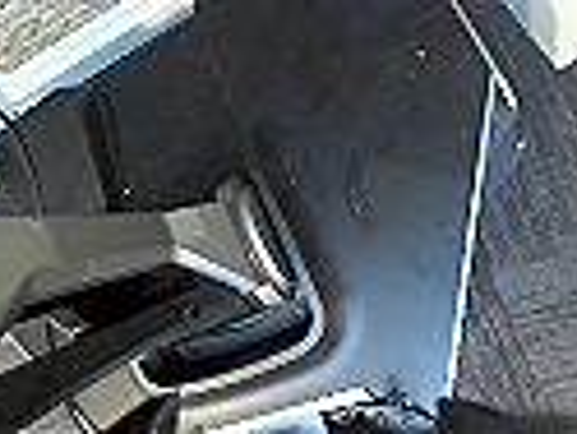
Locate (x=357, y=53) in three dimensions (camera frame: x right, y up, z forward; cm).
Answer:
(6.8, 16.5, 41.9)

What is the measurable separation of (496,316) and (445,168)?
1.257 ft

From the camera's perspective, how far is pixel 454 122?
39.2cm

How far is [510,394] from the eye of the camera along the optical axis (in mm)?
662

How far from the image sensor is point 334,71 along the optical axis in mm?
423

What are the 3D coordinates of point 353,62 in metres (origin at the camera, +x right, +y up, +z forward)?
(0.064, 0.156, 0.420)

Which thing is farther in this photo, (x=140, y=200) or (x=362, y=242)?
(x=140, y=200)

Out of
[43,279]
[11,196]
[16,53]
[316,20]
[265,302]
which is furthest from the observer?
[16,53]

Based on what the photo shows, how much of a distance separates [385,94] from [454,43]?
7.4cm

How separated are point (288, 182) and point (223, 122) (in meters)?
0.124

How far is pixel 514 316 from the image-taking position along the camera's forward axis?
0.660 meters

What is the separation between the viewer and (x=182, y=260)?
0.864ft

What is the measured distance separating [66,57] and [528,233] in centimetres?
85.1

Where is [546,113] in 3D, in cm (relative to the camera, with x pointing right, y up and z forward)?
(37.8, 15.3, 64.5)

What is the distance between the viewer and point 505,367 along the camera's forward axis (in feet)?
2.178

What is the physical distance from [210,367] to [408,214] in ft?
0.862

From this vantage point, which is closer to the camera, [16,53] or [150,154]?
[150,154]

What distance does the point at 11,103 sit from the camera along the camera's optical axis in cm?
74.9

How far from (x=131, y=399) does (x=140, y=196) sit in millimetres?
243

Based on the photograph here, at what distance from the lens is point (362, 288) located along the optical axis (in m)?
0.396

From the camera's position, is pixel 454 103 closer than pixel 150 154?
Yes

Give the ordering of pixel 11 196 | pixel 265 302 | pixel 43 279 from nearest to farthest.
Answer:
pixel 43 279
pixel 265 302
pixel 11 196

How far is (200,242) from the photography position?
11.07 inches
